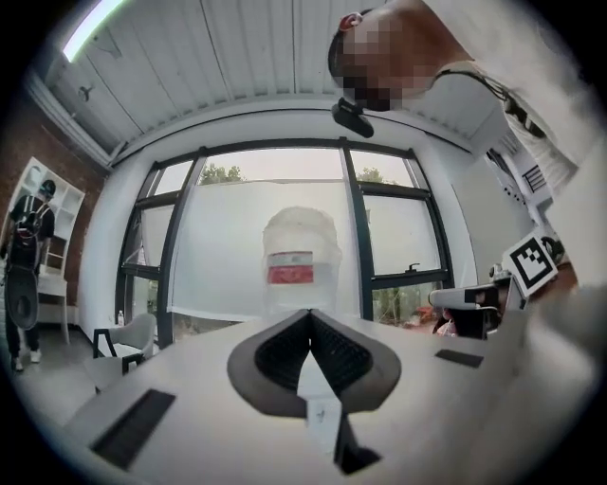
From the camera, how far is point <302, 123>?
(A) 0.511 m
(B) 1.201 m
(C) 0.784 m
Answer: B
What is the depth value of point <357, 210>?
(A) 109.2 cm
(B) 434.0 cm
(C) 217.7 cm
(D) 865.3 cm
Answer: A
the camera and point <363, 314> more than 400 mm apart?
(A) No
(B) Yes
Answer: B
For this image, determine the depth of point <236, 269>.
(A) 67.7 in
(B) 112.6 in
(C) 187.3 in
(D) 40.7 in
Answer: D
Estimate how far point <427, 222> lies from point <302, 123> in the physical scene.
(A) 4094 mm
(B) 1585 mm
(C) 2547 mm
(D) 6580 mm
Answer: B
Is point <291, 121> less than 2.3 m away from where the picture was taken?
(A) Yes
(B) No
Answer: A
